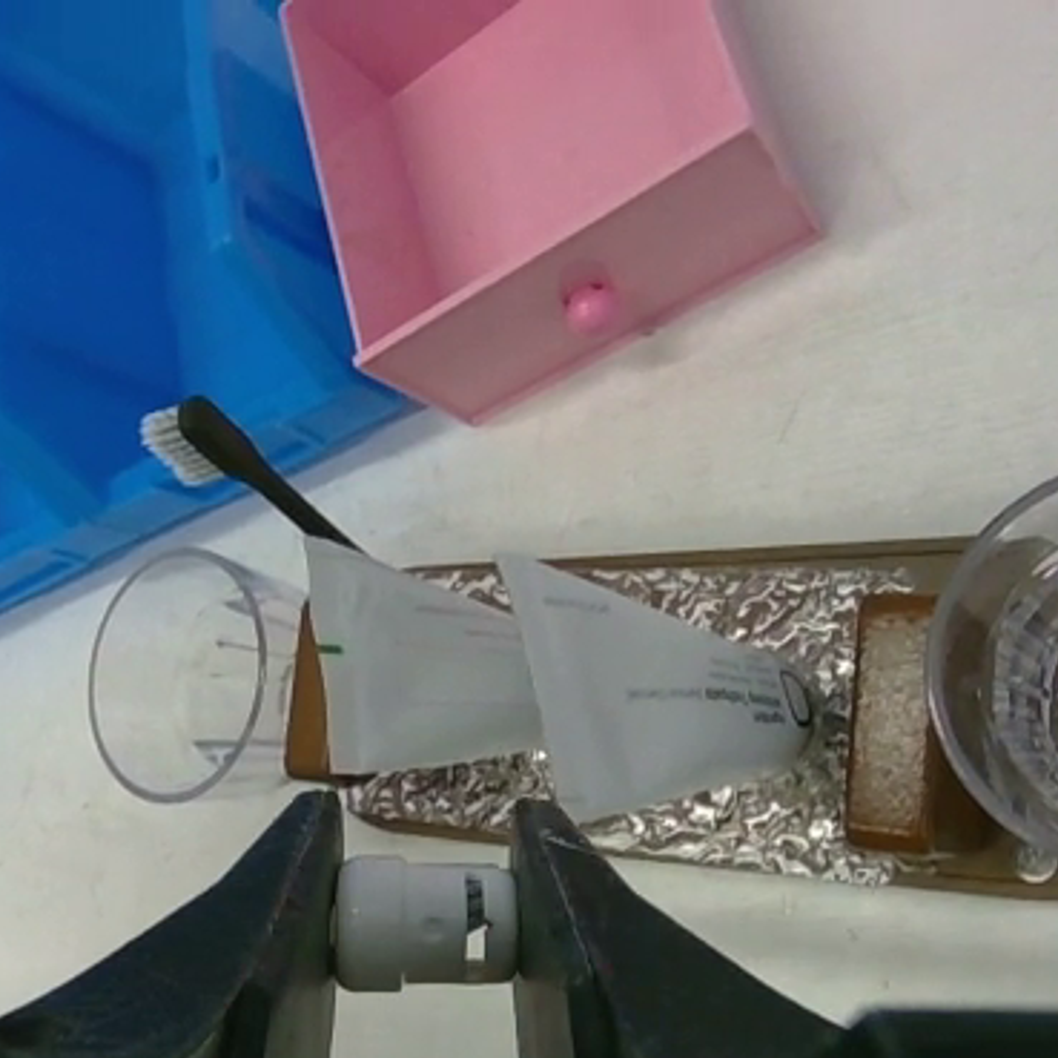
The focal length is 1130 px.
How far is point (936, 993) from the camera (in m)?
0.334
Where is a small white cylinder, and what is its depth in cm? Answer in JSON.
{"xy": [417, 924], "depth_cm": 12.4}
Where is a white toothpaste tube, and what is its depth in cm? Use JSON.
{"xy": [660, 709], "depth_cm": 21.8}
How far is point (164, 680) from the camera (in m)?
0.408
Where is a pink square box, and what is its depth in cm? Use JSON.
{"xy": [551, 173], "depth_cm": 44.0}
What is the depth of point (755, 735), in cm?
24.6
